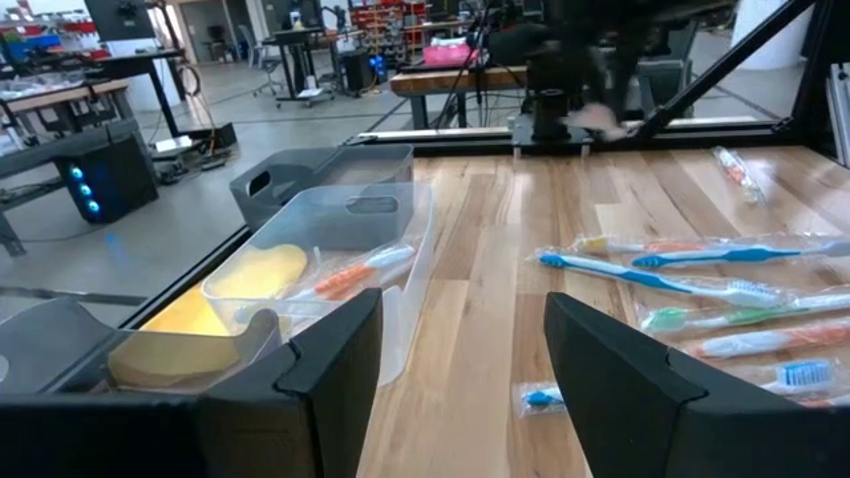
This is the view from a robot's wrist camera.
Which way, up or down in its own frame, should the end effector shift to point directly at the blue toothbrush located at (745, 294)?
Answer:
down
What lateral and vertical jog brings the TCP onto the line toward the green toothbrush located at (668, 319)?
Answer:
168 millimetres right and 106 millimetres down
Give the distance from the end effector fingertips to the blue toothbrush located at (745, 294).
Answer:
318 millimetres
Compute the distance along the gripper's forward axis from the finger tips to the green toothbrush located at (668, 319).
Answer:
183 millimetres
